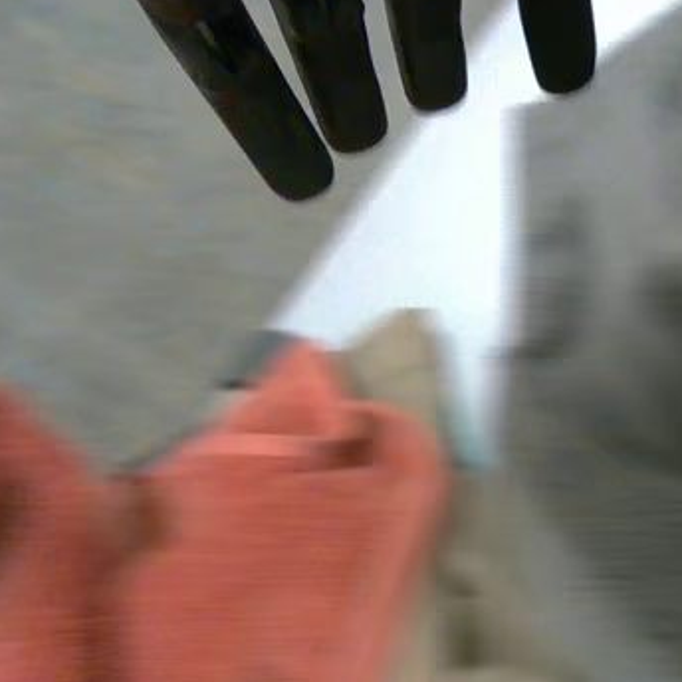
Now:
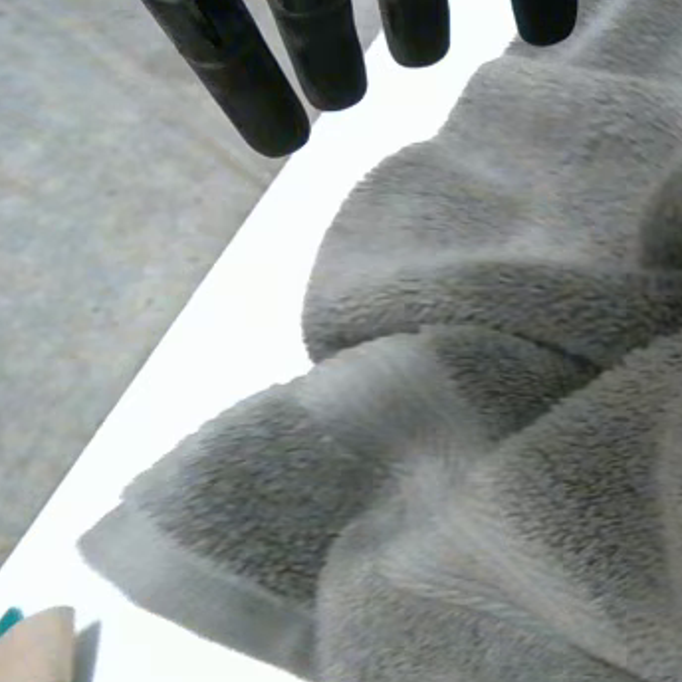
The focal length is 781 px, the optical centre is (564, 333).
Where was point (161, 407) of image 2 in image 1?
[440, 171]
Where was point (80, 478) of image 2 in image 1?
[352, 239]
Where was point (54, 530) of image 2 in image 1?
[337, 280]
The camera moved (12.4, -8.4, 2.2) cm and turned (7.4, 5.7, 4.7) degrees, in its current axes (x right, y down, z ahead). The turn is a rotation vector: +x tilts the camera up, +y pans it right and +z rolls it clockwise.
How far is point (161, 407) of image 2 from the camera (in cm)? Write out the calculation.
Same point in image 1: (440, 171)
Lens distortion: small
Corrected for the turn = (440, 171) rotated by (-7.4, -5.7, -4.7) degrees = (353, 286)
Disparity in x = 353 - 161 = 192 px
Pixels from centre = 353 - 564 = -211 px
Depth = (focal length × move right - pixels from centre × move ahead) / disparity = (781 × 12.4 - (-211) × 2.2) / 192 = (9684.4 - (-464.2)) / 192 = 10148.6 / 192 = 52.9 cm
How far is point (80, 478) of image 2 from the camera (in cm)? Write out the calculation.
Same point in image 1: (352, 239)
Lens distortion: small
Corrected for the turn = (352, 239) rotated by (-7.4, -5.7, -4.7) degrees = (264, 360)
Disparity in x = 264 - 80 = 184 px
Pixels from centre = 264 - 564 = -300 px
Depth = (focal length × move right - pixels from centre × move ahead) / disparity = (781 × 12.4 - (-300) × 2.2) / 184 = (9684.4 - (-660)) / 184 = 10344.4 / 184 = 56.2 cm
